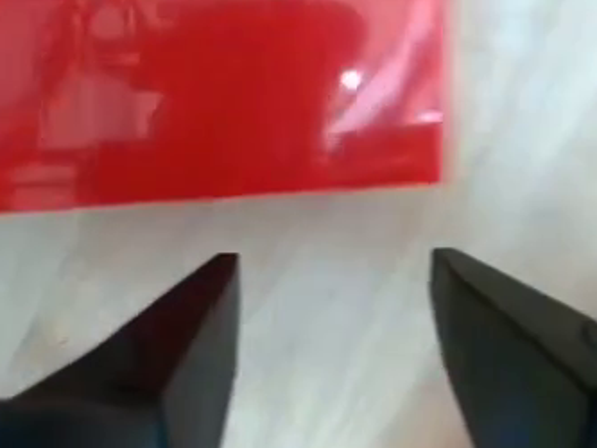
Input: Give me the in-plane correction for aiming the gripper at the red block at [185, 85]. Report lengths in metres. Round it.
Output: left by 0.03 m, then up by 0.04 m
